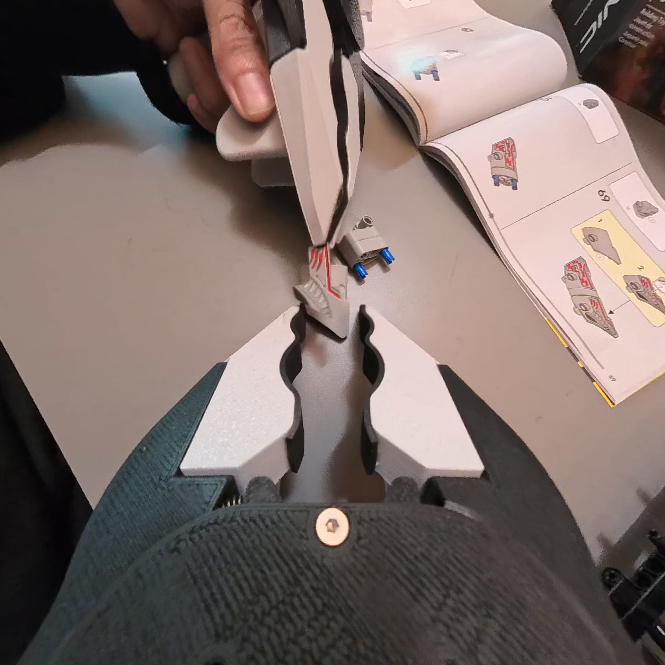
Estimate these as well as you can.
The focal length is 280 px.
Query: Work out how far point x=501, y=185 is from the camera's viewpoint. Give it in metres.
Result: Its depth is about 0.174m.
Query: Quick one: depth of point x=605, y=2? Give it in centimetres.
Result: It's roughly 20.0cm from the lens.
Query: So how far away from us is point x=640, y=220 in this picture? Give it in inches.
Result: I'd say 7.2in.
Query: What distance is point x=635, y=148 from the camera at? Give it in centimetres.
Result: Depth: 20.1cm.
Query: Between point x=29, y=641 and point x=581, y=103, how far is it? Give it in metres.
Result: Best guess: 0.415m.
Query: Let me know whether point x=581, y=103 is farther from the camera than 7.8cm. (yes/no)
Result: yes
